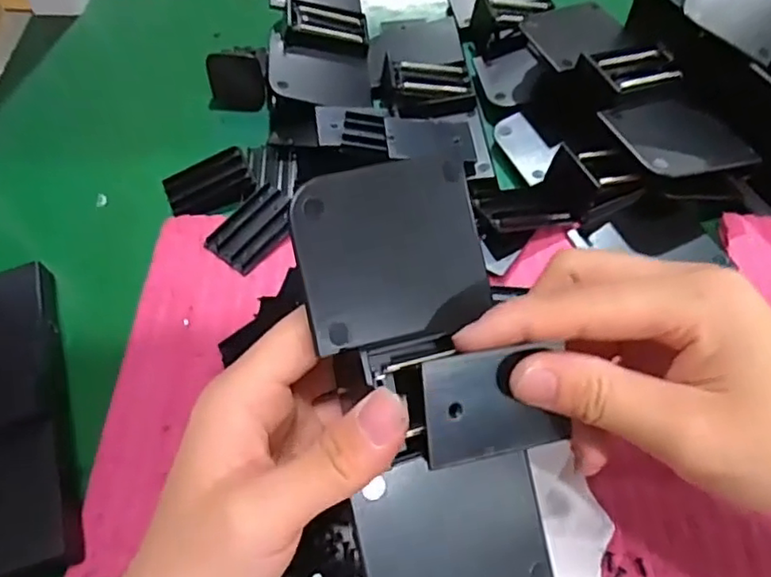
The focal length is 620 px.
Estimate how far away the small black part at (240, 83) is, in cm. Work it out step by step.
Edges: (236, 47), (236, 111)
Actual span ≈ 4.5 cm
Span in the image = 111 - 47 = 64 px
Distance from the camera = focal length · actual span / span in the image = 620 · 4.5 / 64 = 43.6 cm
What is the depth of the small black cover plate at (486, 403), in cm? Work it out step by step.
Edges: (427, 450), (570, 422)
Actual span ≈ 4.9 cm
Span in the image = √((570 - 427)² + (450 - 422)²) = 146 px
Distance from the camera = focal length · actual span / span in the image = 620 · 4.9 / 146 = 20.8 cm
